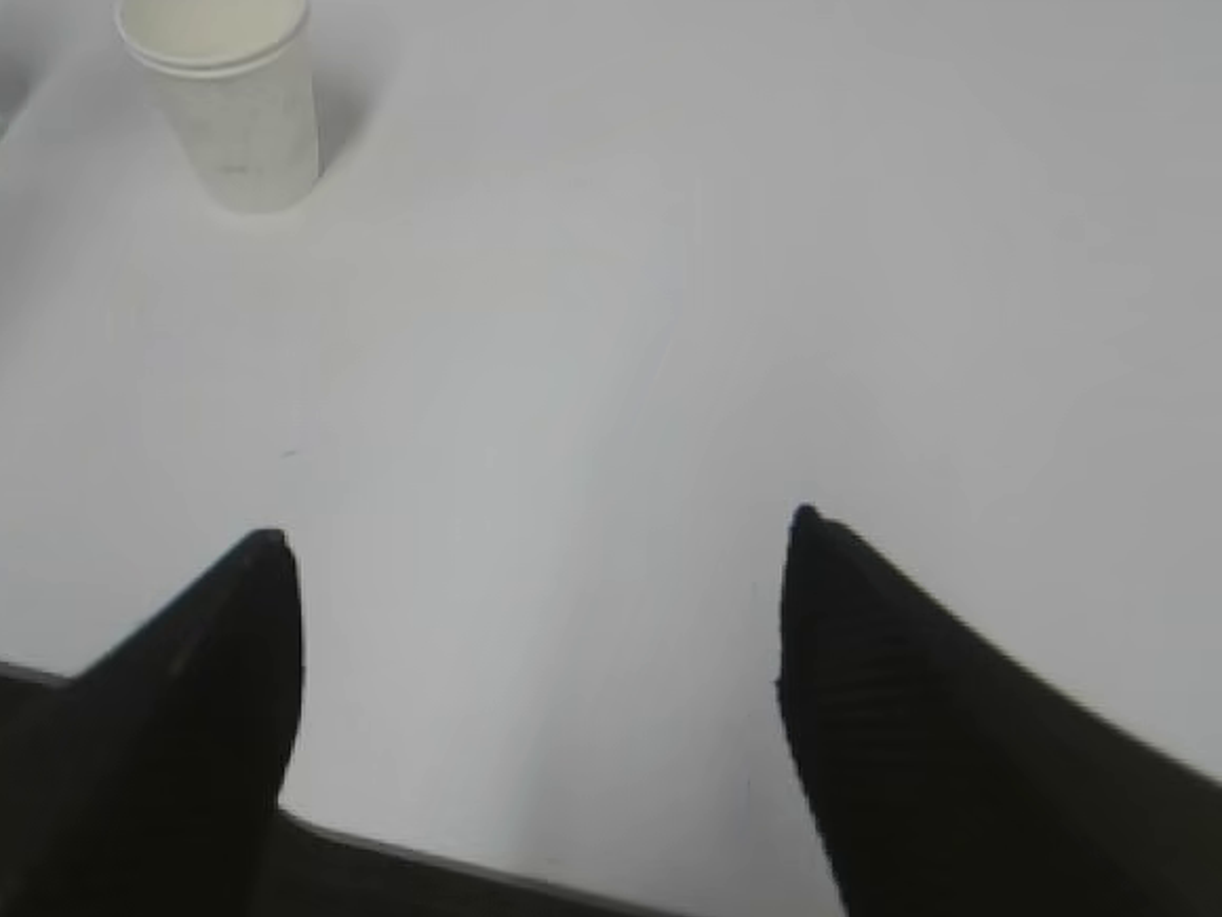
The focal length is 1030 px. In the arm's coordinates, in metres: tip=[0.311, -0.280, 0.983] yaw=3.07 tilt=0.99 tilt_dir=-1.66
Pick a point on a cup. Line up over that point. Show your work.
Cup: at (224, 76)
Where the gripper would land: (513, 863)
Offset right in the image ≈ -0.109 m
Offset up in the image ≈ 0.263 m
Image right, in the arm's axes = (cos(yaw), sin(yaw)) = (cos(3.07), sin(3.07)) = (-0.997, 0.072)
Image up, in the arm's axes = (-sin(yaw), cos(yaw)) = (-0.072, -0.997)
Move = offset right · image right + offset up · image up = -0.109 · (-0.997, 0.072) + 0.263 · (-0.072, -0.997) = (0.090, -0.270) m
Goal = tip + move = (0.311, -0.280) + (0.090, -0.270) = (0.401, -0.550) m
Length of the move = √(0.090² + (-0.270)²) = 0.285 m
Already lined up (within 0.02 m)? 0.285 ≥ 0.02, so no
